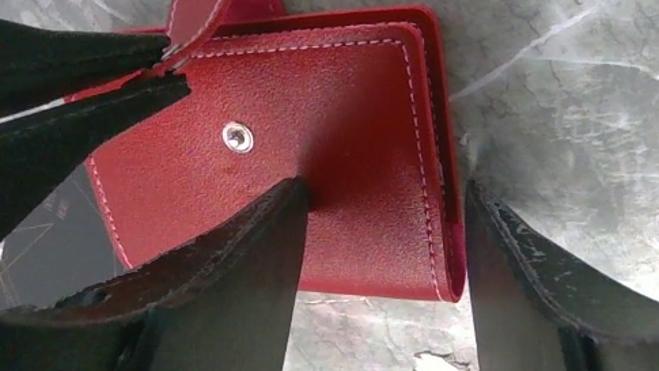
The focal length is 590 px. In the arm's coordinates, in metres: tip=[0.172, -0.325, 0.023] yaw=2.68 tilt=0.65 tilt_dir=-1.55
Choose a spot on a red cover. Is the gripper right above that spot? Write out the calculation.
Red cover: at (328, 79)
Going straight down, the gripper lands at: (384, 193)
Offset right in the picture ≈ -0.011 m
Offset up in the picture ≈ 0.030 m
Picture right, in the arm's axes = (cos(yaw), sin(yaw)) = (cos(2.68), sin(2.68)) = (-0.895, 0.445)
Picture up, in the arm's axes = (-sin(yaw), cos(yaw)) = (-0.445, -0.895)
Move = offset right × picture right + offset up × picture up = -0.011 × (-0.895, 0.445) + 0.030 × (-0.445, -0.895) = (-0.004, -0.032) m
New position = tip + move = (0.172, -0.325) + (-0.004, -0.032) = (0.168, -0.357) m
Distance to move = √((-0.004)² + (-0.032)²) = 0.032 m
Lined up (within 0.02 m)? 0.032 ≥ 0.02, so no
